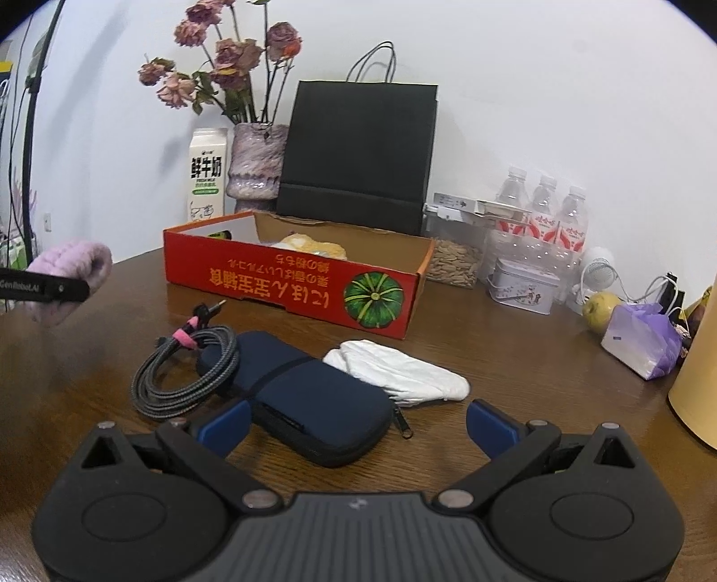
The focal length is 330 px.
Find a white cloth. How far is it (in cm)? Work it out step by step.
Position in the image: (399, 370)
Endpoints: (329, 350), (455, 401)
Span in pixels = √((455 - 329)² + (401 - 350)²) = 136 px
True span ≈ 10.9 cm
Depth = focal length · true span / span in pixels = 330 · 10.9 / 136 = 26.4 cm
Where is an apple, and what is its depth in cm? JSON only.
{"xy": [601, 309], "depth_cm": 40.9}
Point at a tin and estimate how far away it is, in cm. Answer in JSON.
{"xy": [524, 287], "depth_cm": 47.3}
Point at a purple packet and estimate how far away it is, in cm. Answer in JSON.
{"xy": [641, 340], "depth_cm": 32.4}
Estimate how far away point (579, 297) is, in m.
0.527
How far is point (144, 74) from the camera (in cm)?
42.7
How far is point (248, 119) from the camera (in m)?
0.509
